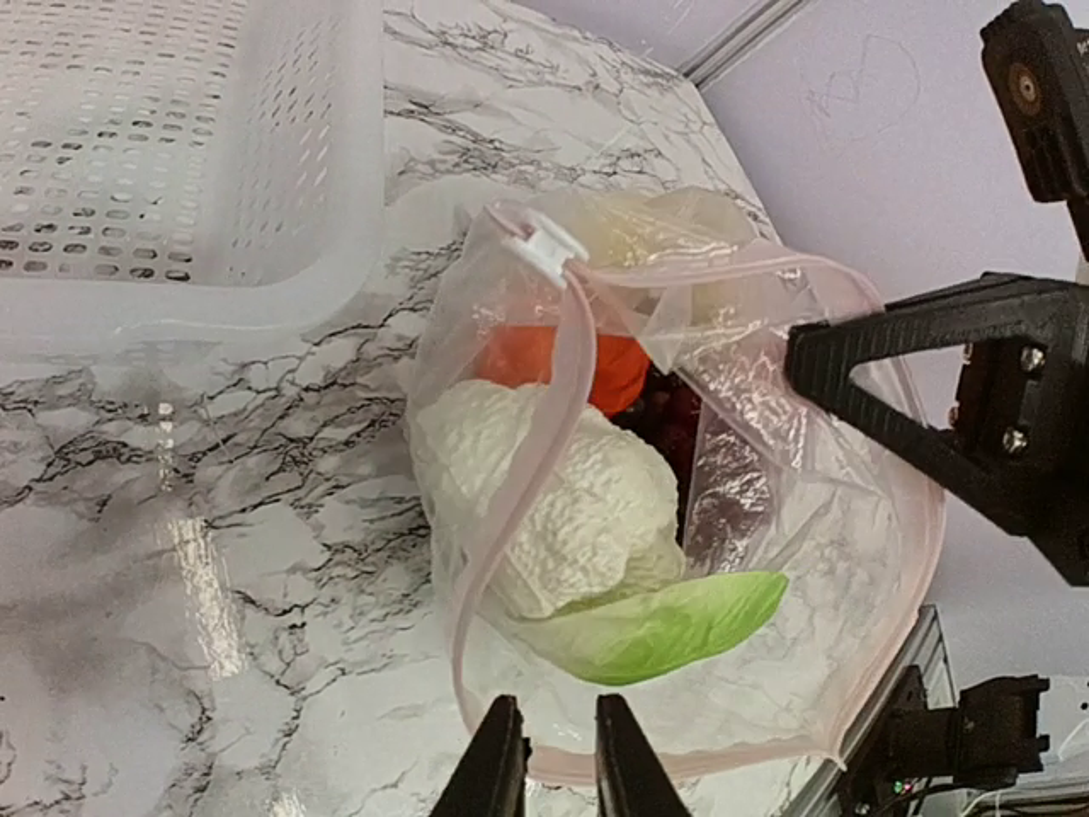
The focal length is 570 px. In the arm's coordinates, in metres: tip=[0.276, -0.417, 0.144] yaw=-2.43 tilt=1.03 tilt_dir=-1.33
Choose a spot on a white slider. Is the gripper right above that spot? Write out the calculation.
White slider: at (548, 247)
Going straight down, the gripper lands at: (346, 687)
Error right in the image ≈ -0.016 m, after correcting for the viewing angle (in raw pixels, the point is right of the landing spot)
Error up in the image ≈ 0.082 m
Image right, in the arm's axes = (cos(yaw), sin(yaw)) = (cos(-2.43), sin(-2.43)) = (-0.757, -0.653)
Image up, in the arm's axes = (-sin(yaw), cos(yaw)) = (0.653, -0.757)
Move = error right · image right + error up · image up = -0.016 · (-0.757, -0.653) + 0.082 · (0.653, -0.757) = (0.066, -0.052) m
Goal = tip + move = (0.276, -0.417) + (0.066, -0.052) = (0.342, -0.469) m
Distance to move = √(0.066² + (-0.052)²) = 0.084 m
Lined up (within 0.02 m)? 0.084 ≥ 0.02, so no
